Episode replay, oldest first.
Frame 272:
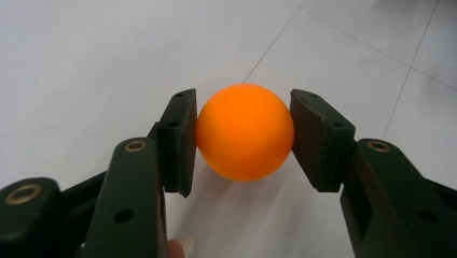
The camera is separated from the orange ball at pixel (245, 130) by 3.2 in.
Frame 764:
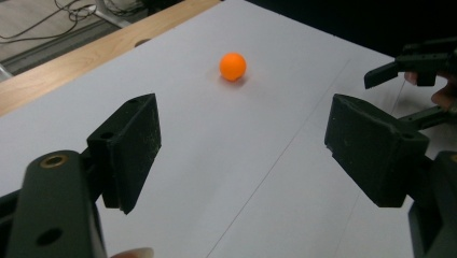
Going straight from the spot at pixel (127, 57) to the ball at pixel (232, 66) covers 7.1 in.
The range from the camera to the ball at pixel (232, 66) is 13.1 in.
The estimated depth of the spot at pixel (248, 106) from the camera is 12.9 in.
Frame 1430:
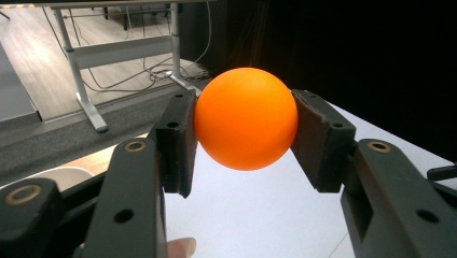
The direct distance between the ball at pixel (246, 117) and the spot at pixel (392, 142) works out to 23.3 in.
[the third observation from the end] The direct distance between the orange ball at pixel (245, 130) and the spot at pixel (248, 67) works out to 3.4 in.
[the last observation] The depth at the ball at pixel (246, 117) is 3.6 in.
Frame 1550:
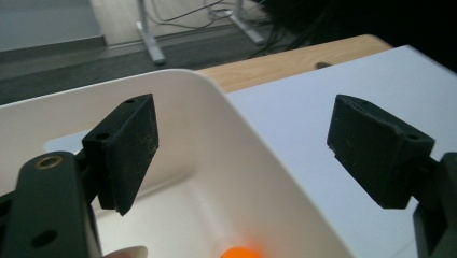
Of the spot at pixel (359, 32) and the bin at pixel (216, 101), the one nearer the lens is the bin at pixel (216, 101).
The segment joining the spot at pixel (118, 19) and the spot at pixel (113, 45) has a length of 16.0 in.
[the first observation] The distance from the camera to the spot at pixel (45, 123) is 5.0 in.
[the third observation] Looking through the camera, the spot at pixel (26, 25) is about 120.5 in away.
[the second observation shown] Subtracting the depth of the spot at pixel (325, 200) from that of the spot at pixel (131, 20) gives 60.7 in.
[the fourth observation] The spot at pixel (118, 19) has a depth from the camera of 73.7 in.
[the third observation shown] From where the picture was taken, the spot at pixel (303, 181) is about 16.4 in away.
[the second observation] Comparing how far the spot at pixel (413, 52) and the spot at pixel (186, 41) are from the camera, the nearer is the spot at pixel (413, 52).
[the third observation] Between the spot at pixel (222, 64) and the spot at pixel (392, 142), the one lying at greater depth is the spot at pixel (222, 64).
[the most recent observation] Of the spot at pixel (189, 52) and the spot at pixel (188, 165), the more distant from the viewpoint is the spot at pixel (189, 52).
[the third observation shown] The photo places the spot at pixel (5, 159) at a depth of 49.3 in.
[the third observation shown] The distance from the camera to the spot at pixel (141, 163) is 2.7 in.
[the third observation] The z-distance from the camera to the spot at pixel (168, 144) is 3.1 in.
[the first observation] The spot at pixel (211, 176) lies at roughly 4.9 in from the camera.
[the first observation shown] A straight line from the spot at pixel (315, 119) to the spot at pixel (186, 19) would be 5.0 in long.
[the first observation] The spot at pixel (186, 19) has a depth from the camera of 6.5 in.
